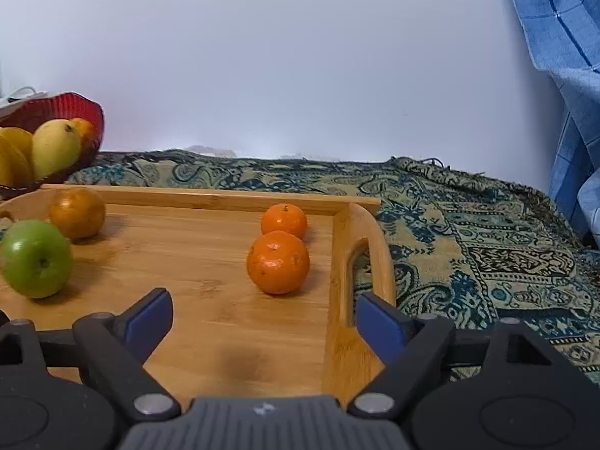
Getting the tangerine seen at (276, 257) to the green apple means moving it which way on screen, right or left?
left
Image-space vertical direction of the wooden tray seen at (234, 340) relative to the green apple: up or down?
down
From this view, does the tangerine appear narrower than 9.5 cm? Yes or no?
yes
If the tangerine seen at (276, 257) had to go to where the wooden tray seen at (234, 340) is, what would the move be in the camera's left/right, up/down and forward/back directions? In cm, please. Count left and down and forward as positive.
+2.5, +4.7, -2.5
From the camera's view, does the wooden tray seen at (234, 340) sit to the right or to the left of the paisley cloth seen at (479, 250)?
left
